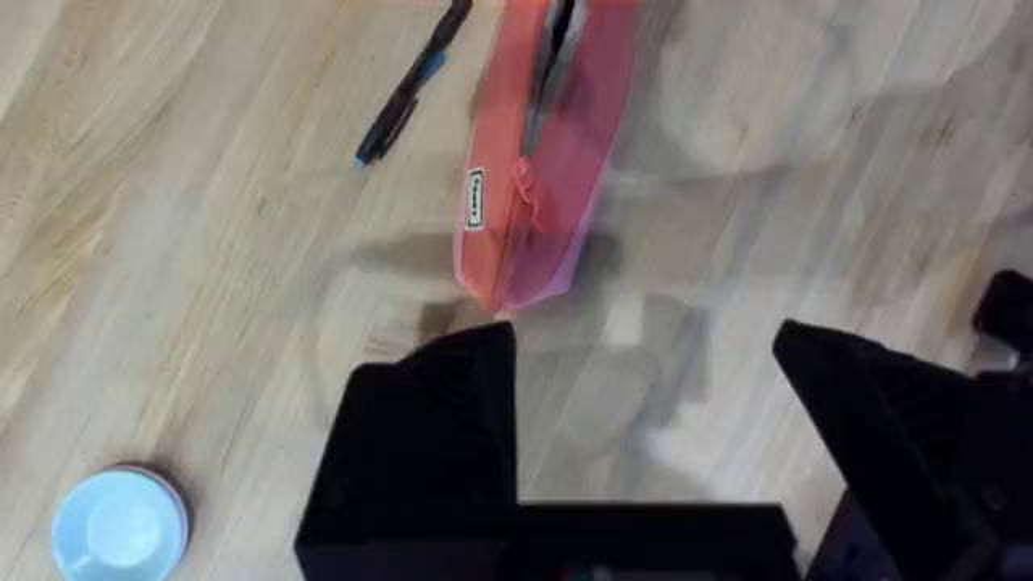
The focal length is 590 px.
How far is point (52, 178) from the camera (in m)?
0.381
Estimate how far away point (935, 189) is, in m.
0.403
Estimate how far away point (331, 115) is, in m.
0.388
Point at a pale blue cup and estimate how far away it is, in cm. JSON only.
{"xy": [118, 525], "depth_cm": 37.0}
